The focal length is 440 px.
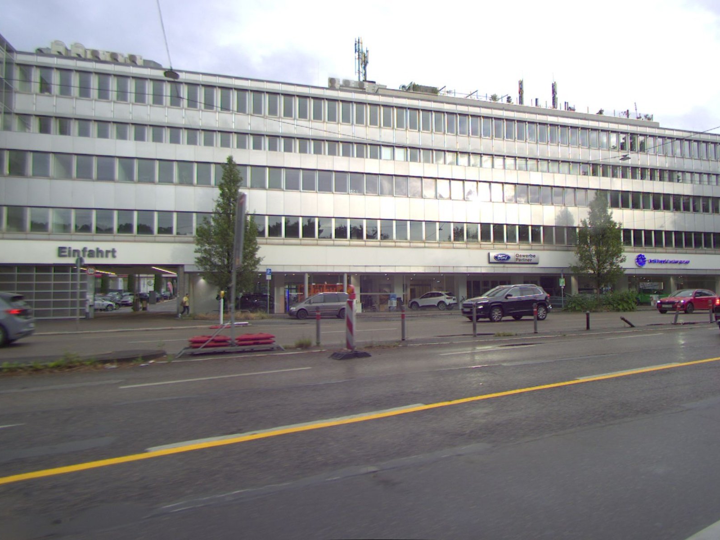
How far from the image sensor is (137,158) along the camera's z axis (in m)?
32.7

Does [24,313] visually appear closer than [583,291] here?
Yes

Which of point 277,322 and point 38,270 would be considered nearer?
point 277,322

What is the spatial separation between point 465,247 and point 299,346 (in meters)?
28.8

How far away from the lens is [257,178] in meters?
36.8

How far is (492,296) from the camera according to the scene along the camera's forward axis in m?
20.0

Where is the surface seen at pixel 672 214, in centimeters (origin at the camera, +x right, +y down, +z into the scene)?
(3089, -526, 4242)

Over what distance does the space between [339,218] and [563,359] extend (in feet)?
105

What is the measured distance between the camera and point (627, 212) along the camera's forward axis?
40.9m

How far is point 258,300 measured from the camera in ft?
109

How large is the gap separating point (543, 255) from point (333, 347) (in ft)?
111

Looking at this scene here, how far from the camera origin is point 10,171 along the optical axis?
29.6 metres

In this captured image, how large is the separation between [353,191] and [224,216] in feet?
34.4

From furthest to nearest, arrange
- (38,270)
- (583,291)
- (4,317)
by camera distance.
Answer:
(583,291) → (38,270) → (4,317)

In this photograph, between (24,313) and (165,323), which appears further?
(165,323)

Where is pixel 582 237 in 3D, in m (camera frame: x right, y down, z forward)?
(18.88, -2.63, 36.74)

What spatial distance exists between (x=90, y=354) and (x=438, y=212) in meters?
30.8

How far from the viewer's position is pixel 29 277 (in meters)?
30.1

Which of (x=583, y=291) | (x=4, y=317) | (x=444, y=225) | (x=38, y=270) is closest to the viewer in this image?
(x=4, y=317)

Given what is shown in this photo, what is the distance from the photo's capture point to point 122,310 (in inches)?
1337

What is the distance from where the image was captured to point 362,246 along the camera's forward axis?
114 feet

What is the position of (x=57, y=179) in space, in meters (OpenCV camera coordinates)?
(-19.83, -5.72, 30.24)

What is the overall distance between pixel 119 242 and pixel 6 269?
693 cm
